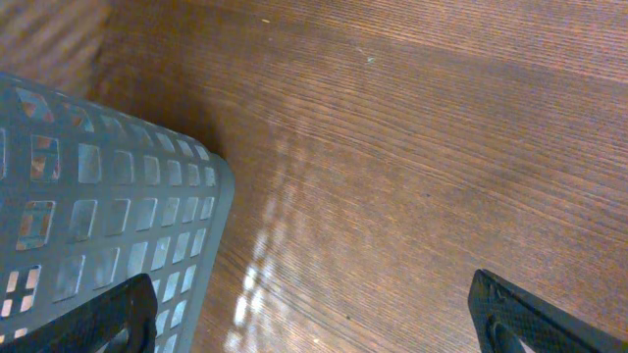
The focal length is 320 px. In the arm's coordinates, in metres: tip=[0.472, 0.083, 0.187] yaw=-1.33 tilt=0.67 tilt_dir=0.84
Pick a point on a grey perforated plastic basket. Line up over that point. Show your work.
Grey perforated plastic basket: pixel (116, 187)
Spot straight below the gripper: (406, 235)
Error right in the image ≈ -0.153 m
Error up in the image ≈ 0.035 m
Image right, in the arm's axes = (cos(yaw), sin(yaw)) = (cos(-1.33), sin(-1.33)) = (0.238, -0.971)
Image up, in the arm's axes = (-sin(yaw), cos(yaw)) = (0.971, 0.238)
Move = error right * image right + error up * image up = -0.153 * (0.238, -0.971) + 0.035 * (0.971, 0.238) = (-0.002, 0.157) m
Target = tip + move = (0.472, 0.083) + (-0.002, 0.157) = (0.470, 0.240) m
Distance to move = sqrt((-0.002)^2 + 0.157^2) = 0.157 m
Lined up before the move (within 0.02 m)? 0.157 >= 0.02, so no
